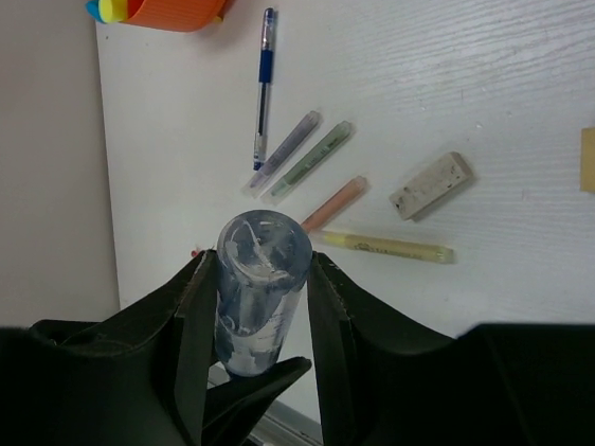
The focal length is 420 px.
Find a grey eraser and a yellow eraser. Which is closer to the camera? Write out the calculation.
Grey eraser: pixel (448, 173), depth: about 26.1 cm
Yellow eraser: pixel (591, 136), depth: about 20.5 cm
Comparison: 20.5 < 26.1
Closer to the camera: yellow eraser
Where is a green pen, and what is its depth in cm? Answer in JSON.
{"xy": [330, 143], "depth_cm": 33.4}
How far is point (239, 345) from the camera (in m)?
0.167
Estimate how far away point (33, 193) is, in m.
0.658
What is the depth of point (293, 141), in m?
0.366
